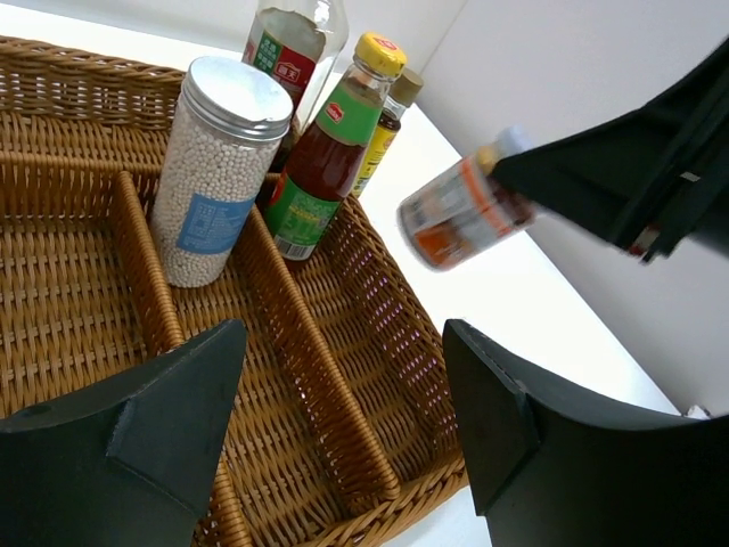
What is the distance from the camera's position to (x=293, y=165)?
0.323m

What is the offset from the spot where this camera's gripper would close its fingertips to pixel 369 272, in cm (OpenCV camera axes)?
(1.6, -2.2, 23.0)

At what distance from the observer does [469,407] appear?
0.116 meters

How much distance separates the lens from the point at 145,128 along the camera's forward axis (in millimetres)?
401

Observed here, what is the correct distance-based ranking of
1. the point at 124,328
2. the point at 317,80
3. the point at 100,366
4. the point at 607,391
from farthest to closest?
the point at 607,391 → the point at 317,80 → the point at 124,328 → the point at 100,366

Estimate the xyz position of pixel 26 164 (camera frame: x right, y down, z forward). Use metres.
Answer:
(-0.196, -0.068, 0.261)

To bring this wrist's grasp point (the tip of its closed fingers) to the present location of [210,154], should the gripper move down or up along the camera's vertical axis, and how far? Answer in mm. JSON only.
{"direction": "up", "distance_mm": 84}

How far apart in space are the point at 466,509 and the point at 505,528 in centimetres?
27.6

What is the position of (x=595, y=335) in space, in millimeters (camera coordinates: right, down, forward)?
(332, 78, 612)

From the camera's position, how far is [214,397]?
12.0cm

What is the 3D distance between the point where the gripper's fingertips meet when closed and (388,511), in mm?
140

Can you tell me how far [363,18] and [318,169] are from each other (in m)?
0.520

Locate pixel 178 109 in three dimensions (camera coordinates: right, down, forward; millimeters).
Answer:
(-96, -92, 239)

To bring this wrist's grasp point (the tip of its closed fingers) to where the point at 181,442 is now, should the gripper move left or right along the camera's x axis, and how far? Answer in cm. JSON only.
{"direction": "left", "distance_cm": 3.4}

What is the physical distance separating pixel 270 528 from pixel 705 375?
2.153 feet

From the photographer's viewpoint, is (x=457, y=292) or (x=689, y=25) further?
(x=689, y=25)

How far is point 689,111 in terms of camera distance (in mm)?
203

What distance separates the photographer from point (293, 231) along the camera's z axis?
0.348 meters

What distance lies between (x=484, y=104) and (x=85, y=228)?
2.274ft

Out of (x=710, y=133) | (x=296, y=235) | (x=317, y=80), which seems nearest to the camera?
(x=710, y=133)

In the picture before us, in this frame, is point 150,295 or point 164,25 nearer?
point 150,295

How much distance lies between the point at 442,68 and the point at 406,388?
2.278 ft

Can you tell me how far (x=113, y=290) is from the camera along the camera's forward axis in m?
0.294

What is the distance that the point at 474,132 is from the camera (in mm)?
812

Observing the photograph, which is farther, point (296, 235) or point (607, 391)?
point (607, 391)

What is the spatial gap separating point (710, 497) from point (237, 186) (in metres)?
0.252

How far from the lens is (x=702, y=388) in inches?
24.63
